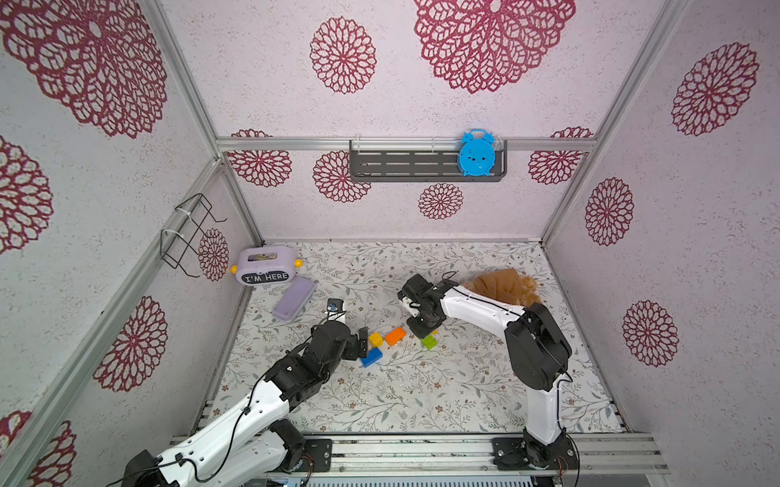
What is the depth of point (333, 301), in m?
0.683
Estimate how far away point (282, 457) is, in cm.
62.7
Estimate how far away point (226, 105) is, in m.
0.873
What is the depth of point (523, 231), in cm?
125.7
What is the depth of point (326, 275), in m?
1.129
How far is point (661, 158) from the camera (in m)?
0.766
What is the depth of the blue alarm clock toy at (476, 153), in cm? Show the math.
True span ≈ 11.0 cm
Edges: (457, 153), (494, 153)
Span in the image = 494 - 457 = 37 px
Focal length ≈ 300 px
Distance from the camera = focal length * true span / span in the image = 300 * 11.0 / 37 = 89.2 cm
